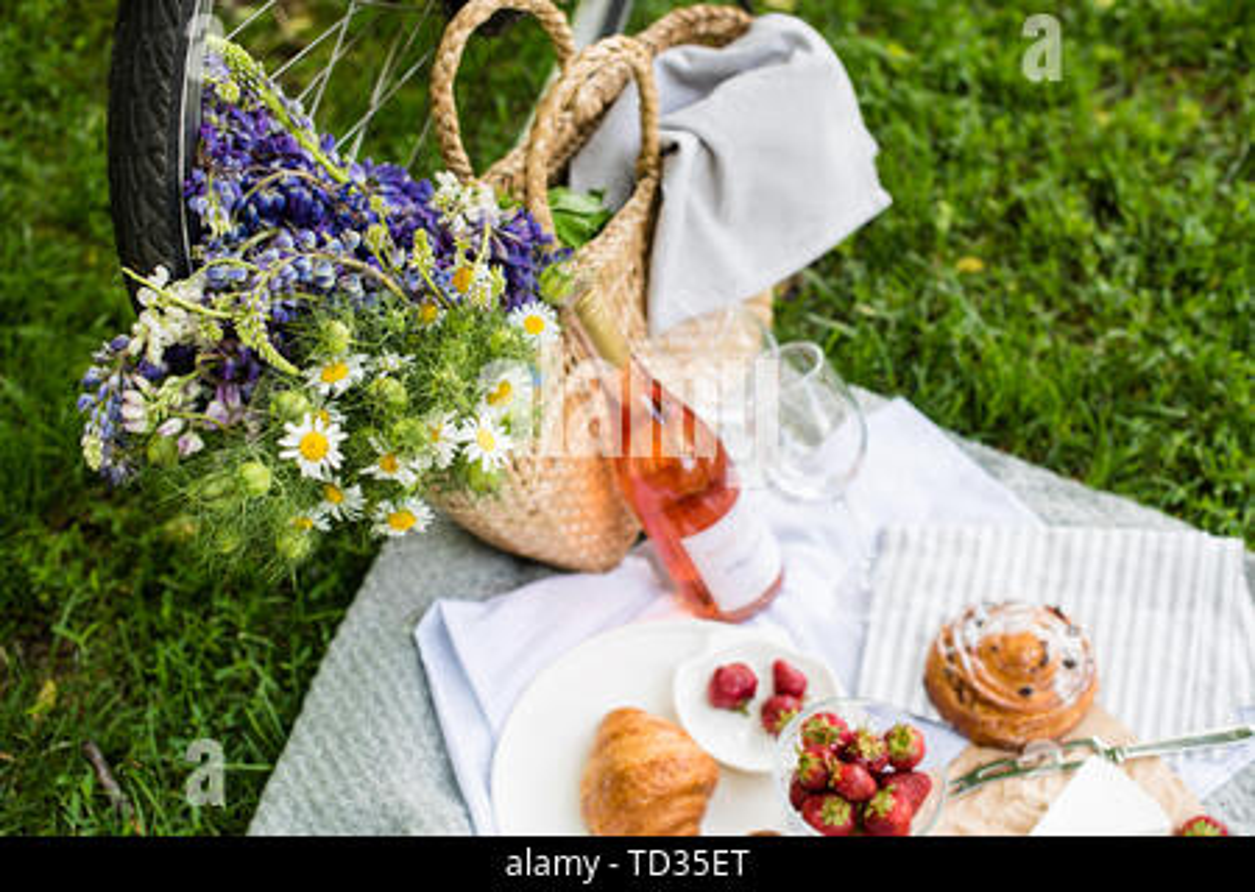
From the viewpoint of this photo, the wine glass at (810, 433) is 6 ft away.
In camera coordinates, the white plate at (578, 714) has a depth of 6 ft.
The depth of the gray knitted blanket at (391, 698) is 6 ft.
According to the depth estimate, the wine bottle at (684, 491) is 6 ft from the camera.
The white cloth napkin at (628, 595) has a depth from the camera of 6 ft.
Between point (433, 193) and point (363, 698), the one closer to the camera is point (433, 193).
